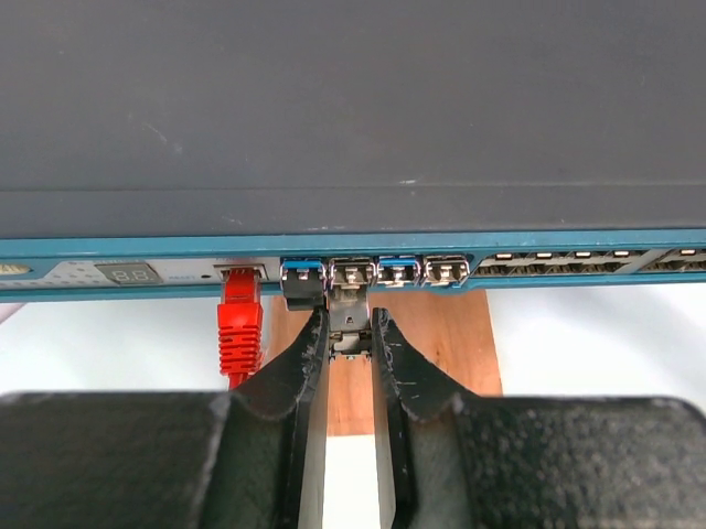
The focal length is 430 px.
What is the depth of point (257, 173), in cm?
13.1
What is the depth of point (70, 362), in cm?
40.2
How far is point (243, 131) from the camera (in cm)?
13.7
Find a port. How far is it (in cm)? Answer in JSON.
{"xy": [445, 270], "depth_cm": 13.4}
